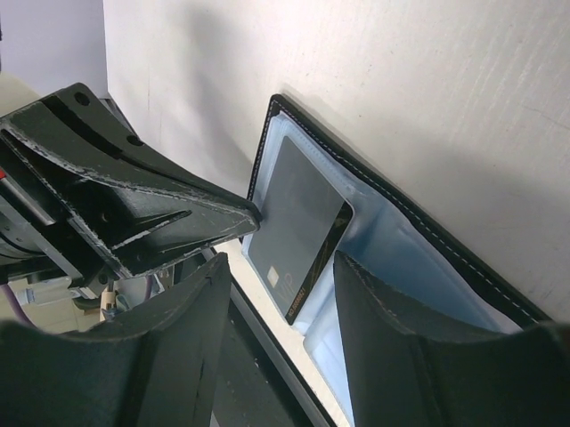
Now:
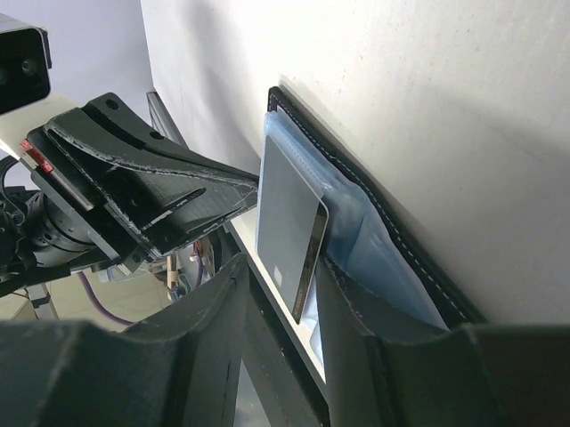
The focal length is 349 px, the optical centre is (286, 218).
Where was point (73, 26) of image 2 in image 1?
[20, 16]
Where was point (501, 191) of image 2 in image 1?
[536, 164]
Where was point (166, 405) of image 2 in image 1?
on the gripper
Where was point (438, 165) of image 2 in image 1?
[470, 146]
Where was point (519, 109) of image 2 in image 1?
[559, 90]
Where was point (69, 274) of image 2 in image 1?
[6, 279]
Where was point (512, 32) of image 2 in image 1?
[556, 25]
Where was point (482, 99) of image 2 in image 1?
[521, 83]
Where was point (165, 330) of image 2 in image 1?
on the gripper
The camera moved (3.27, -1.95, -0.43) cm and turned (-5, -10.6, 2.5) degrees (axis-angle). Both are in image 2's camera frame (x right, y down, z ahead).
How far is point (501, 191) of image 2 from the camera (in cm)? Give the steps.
In image 1: (536, 164)
Lens distortion: small
Without the rotation = (536, 164) rotated by (5, 10.6, -2.5) degrees = (653, 105)
Parallax in x = 653 - 501 = 152 px
Pixels from centre = 653 - 286 = 367 px
Depth = (focal length · move right - pixels from centre · move ahead) / parallax = (349 · 3.27 - 367 · (-0.43)) / 152 = (1141.23 - (-157.81)) / 152 = 1299.04 / 152 = 8.5 cm
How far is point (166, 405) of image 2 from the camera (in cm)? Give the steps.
In image 1: it moves with the camera, so can't triangulate
Depth by eye ≈ 5.7 cm
